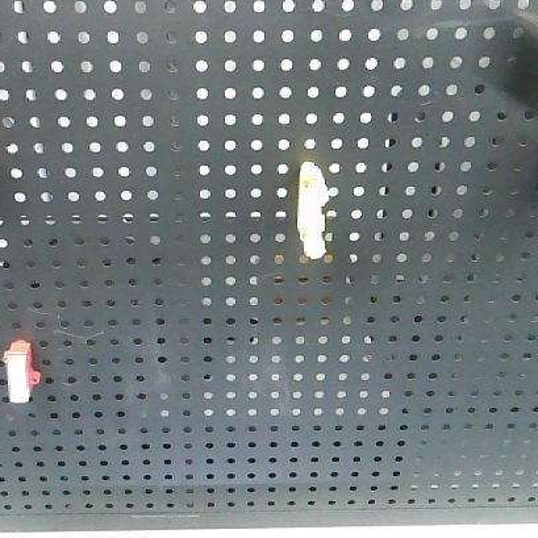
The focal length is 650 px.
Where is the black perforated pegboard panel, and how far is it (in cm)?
(121, 217), 40.0 cm
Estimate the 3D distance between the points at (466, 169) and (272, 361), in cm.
18.1
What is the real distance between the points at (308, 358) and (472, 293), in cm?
11.9
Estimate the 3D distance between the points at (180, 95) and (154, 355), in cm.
18.4
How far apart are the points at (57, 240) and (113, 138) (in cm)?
7.7
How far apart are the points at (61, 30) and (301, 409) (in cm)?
30.4
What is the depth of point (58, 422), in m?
0.473
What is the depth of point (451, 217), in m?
0.407
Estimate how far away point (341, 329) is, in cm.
43.8
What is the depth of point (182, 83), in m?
0.363
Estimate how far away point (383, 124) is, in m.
0.376
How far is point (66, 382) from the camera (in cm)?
45.6
